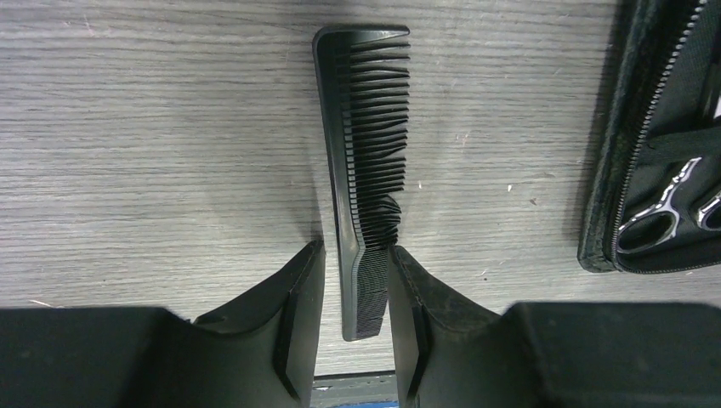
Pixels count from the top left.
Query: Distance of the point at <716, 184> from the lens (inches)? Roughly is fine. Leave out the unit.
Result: 5
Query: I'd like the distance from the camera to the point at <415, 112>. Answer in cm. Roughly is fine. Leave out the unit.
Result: 11
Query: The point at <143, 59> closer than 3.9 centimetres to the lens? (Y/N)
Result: N
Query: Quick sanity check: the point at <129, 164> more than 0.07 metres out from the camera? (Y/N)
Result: Y
